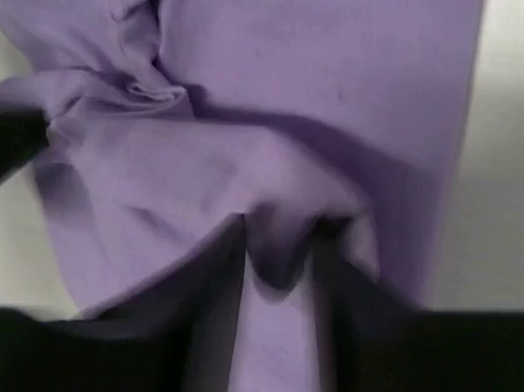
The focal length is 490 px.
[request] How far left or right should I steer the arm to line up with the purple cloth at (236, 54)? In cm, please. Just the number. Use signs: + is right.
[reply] -1.7
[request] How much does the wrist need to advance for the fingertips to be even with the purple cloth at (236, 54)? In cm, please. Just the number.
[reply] 6.2
